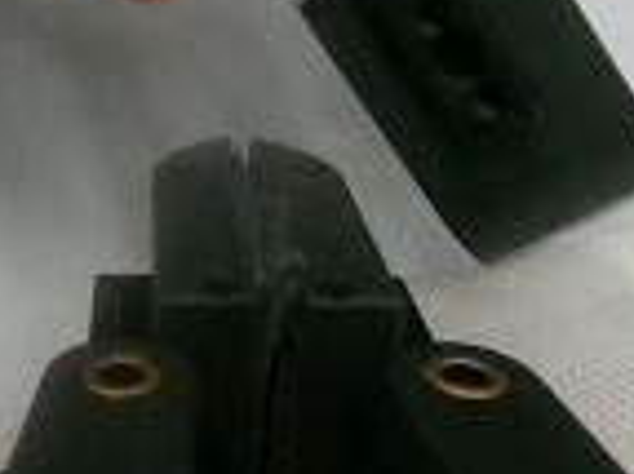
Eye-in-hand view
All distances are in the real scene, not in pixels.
1. I'm wondering how far point (543, 37) is from point (46, 445). Reply in plain English.
From point (46, 445) to point (543, 37) it is 6.7 cm.
2. Depth of point (543, 37) from the viewer? Reply in plain English.
The scene depth at point (543, 37) is 10.4 cm.
3. Point (627, 462) or point (46, 445): which one is farther away from the camera? Reply in plain English.
Of point (627, 462) and point (46, 445), the more remote from the camera is point (627, 462).
4. the depth at point (308, 285)? Reply in plain English.
The camera sees point (308, 285) at a depth of 8.0 cm.
5. Give the 3D distance separating point (237, 135) and point (308, 285). Reply in plain English.
Measured in 3D, the distance from point (237, 135) to point (308, 285) is 12.0 cm.
6. As seen in the photo, which lies farther from the camera: point (396, 378) or point (472, 321)? Reply in plain English.
Between point (396, 378) and point (472, 321), the object deeper in the scene is point (472, 321).
